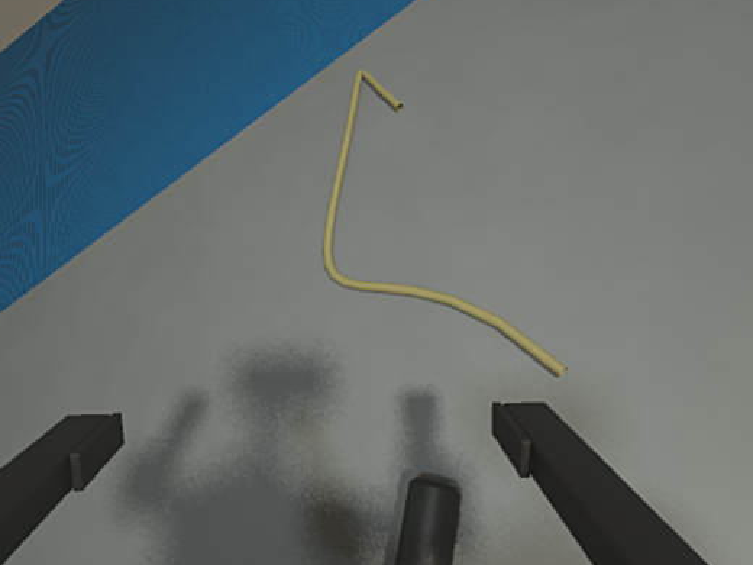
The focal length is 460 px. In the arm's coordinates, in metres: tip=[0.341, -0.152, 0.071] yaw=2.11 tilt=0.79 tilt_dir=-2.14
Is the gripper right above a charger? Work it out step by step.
Charger: at (426, 543)
Spot straight below the gripper: (428, 471)
Offset right in the picture ≈ 0.002 m
Offset up in the picture ≈ -0.030 m
Picture right, in the arm's axes = (cos(yaw), sin(yaw)) = (cos(2.11), sin(2.11)) = (-0.513, 0.858)
Picture up, in the arm's axes = (-sin(yaw), cos(yaw)) = (-0.858, -0.513)
Move = offset right × picture right + offset up × picture up = 0.002 × (-0.513, 0.858) + (-0.030) × (-0.858, -0.513) = (0.025, 0.017) m
Target = tip + move = (0.341, -0.152) + (0.025, 0.017) = (0.366, -0.135) m
Distance to move = √(0.025² + 0.017²) = 0.030 m
Lined up (within 0.02 m)? 0.030 ≥ 0.02, so no
